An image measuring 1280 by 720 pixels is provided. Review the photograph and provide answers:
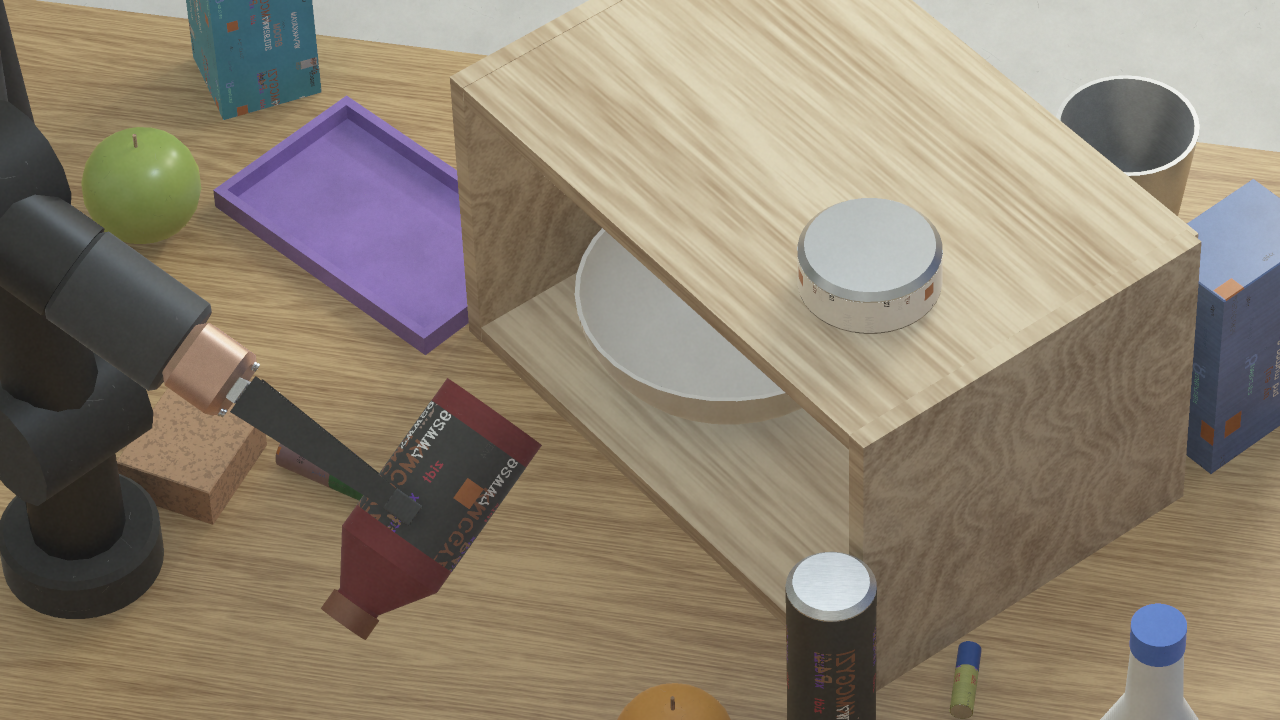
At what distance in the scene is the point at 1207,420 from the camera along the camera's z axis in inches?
125.75

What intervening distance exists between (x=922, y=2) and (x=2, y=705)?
5.492ft

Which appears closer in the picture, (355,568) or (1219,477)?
(355,568)

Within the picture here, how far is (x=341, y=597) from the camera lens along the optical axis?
278.6cm

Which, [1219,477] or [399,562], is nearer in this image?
[399,562]

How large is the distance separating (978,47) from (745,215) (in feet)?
4.905

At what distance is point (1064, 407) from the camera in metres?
3.059

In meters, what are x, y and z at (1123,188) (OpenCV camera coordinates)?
(0.289, -0.103, 3.080)

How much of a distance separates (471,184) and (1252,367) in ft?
1.633

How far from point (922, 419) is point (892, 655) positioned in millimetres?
197

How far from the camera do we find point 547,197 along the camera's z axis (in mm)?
3276

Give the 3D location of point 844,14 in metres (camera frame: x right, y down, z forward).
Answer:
(0.127, -0.214, 3.191)

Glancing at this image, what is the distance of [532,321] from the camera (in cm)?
331.4

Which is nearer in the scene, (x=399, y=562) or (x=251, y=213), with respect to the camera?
(x=399, y=562)

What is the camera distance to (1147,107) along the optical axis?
3.326 m

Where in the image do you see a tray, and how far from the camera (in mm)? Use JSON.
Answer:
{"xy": [362, 219], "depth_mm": 3396}

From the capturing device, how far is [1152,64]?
177.84 inches

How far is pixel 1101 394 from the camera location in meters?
3.077
